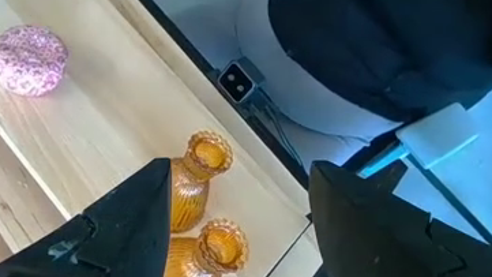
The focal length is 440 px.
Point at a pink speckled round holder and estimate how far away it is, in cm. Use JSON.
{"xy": [30, 60], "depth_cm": 39.2}
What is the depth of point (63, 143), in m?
0.404
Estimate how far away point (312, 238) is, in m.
0.488
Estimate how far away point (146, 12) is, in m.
0.619
